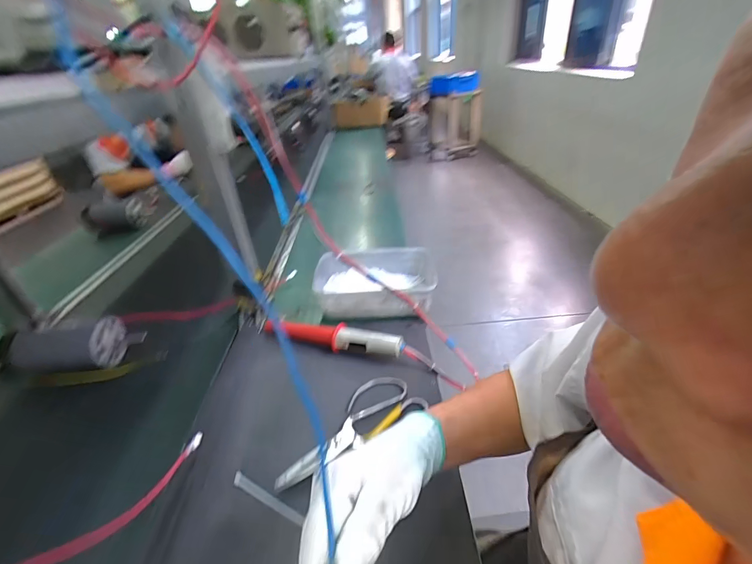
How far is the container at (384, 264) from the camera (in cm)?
68.6
